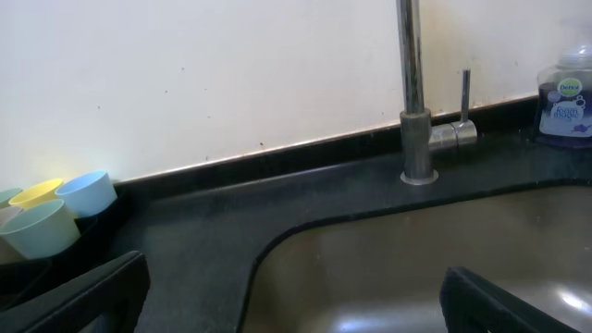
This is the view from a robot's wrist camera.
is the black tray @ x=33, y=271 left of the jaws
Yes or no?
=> yes
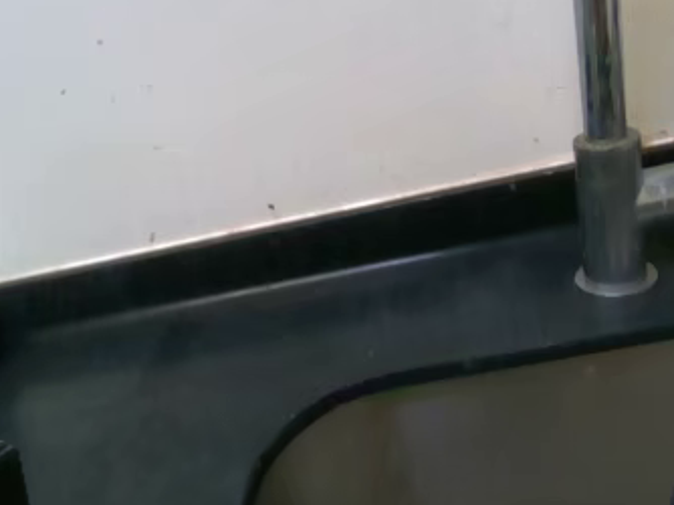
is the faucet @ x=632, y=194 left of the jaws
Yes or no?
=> no
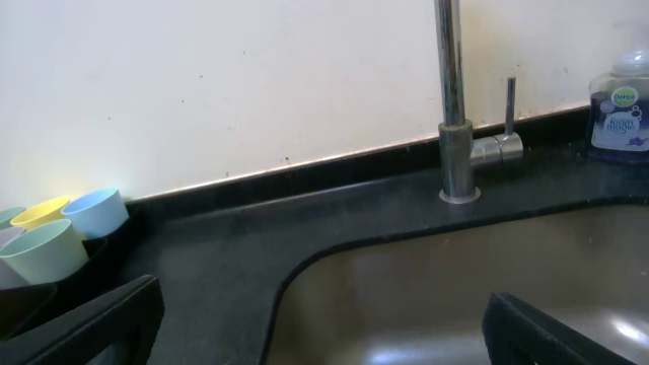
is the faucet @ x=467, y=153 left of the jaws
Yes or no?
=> no
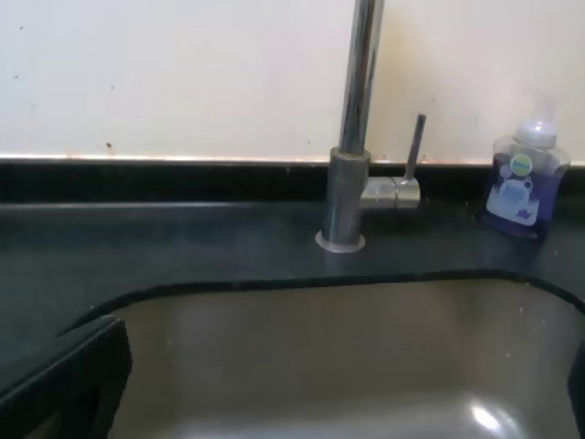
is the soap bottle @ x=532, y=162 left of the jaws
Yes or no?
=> no
